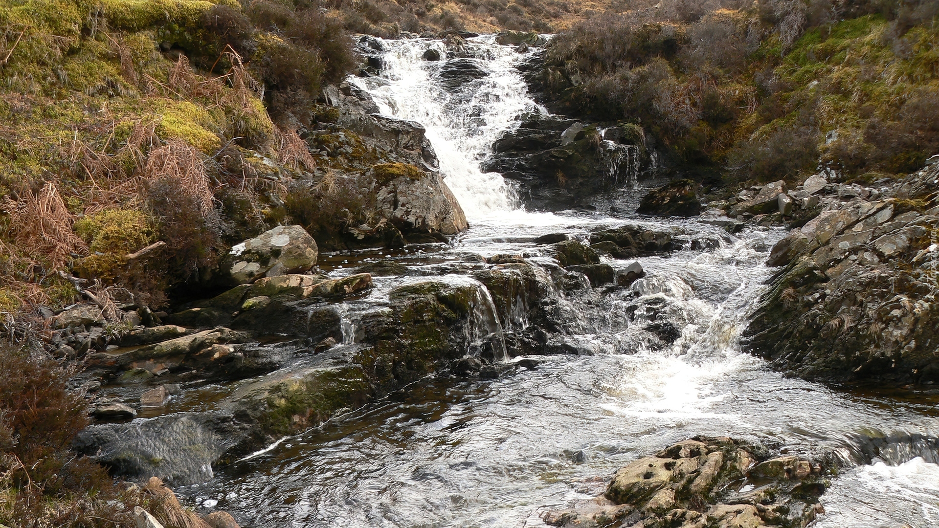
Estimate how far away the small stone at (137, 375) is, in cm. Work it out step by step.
Opposite edges: (116, 380), (153, 374)
Actual span ≈ 42.7 cm
Span in the image = √((153 − 116)² + (380 − 374)²) = 37 px
Focal length ≈ 550 px
Distance from the camera = focal length × actual span ÷ span in the image = 550 × 42.7 ÷ 37 = 634.7 cm
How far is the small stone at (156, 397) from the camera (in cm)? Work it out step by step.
Opposite edges: (140, 403), (168, 393)
Actual span ≈ 31.5 cm
Span in the image = √((168 − 140)² + (403 − 393)²) = 30 px
Distance from the camera = focal length × actual span ÷ span in the image = 550 × 31.5 ÷ 30 = 577.5 cm
